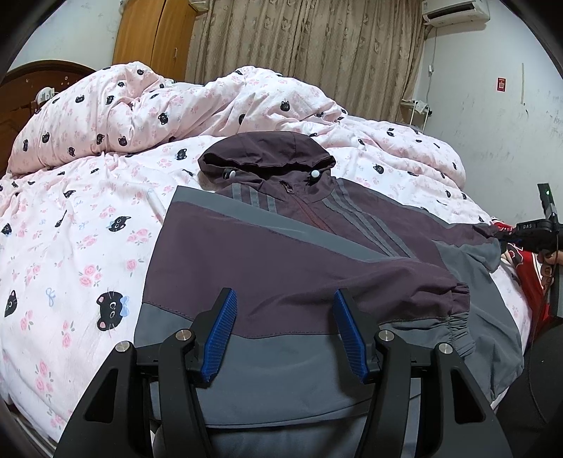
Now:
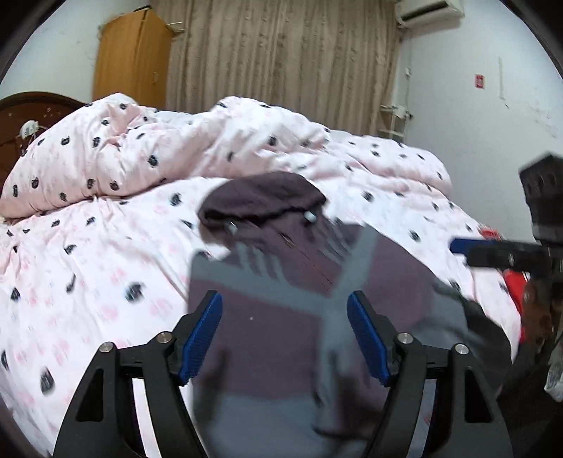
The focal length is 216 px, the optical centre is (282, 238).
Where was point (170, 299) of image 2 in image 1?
[150, 229]
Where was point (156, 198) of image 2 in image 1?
[162, 153]
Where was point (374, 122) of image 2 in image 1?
[393, 116]
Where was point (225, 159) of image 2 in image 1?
[236, 121]
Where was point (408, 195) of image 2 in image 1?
[421, 176]
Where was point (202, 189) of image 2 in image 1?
[209, 144]
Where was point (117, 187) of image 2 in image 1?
[125, 143]
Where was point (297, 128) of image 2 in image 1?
[311, 98]
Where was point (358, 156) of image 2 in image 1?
[372, 135]
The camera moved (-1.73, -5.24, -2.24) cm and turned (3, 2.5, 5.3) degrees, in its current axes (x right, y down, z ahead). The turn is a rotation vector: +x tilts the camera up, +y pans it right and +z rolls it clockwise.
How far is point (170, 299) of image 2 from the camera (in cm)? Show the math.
Same point in image 1: (150, 229)
Lens distortion: too large to triangulate
Estimated depth ~ 20.2 cm
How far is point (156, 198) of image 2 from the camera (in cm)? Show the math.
Same point in image 1: (162, 153)
Lens distortion: too large to triangulate
Estimated depth ~ 41.8 cm
